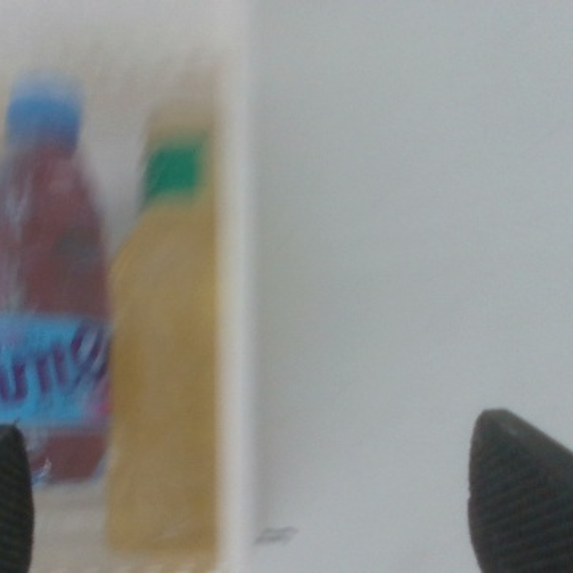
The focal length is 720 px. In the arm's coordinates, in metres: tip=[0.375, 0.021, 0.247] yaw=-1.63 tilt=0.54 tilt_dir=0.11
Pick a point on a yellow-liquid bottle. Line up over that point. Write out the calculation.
Yellow-liquid bottle: pixel (166, 382)
Going straight down, the gripper lands at: (291, 430)
Gap right in the picture ≈ -0.045 m
Gap up in the picture ≈ 0.022 m
Picture right, in the arm's axes = (cos(yaw), sin(yaw)) = (cos(-1.63), sin(-1.63)) = (-0.059, -0.998)
Picture up, in the arm's axes = (-sin(yaw), cos(yaw)) = (0.998, -0.059)
Move = gap right * picture right + gap up * picture up = -0.045 * (-0.059, -0.998) + 0.022 * (0.998, -0.059) = (0.025, 0.044) m
Target = tip + move = (0.375, 0.021) + (0.025, 0.044) = (0.400, 0.065) m
Length of the move = sqrt(0.025^2 + 0.044^2) = 0.051 m
Already lined up (within 0.02 m)? 0.051 >= 0.02, so no
